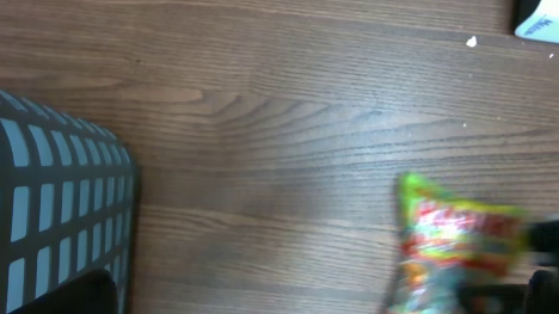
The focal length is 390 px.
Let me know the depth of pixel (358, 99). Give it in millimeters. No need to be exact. About 403 mm
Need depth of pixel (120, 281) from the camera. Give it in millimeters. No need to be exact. About 363 mm
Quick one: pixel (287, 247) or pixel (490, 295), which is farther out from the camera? Pixel (287, 247)
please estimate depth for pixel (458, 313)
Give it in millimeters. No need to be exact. About 393 mm
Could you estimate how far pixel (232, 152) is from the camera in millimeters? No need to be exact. About 411 mm
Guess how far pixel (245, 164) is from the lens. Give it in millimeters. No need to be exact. About 411 mm
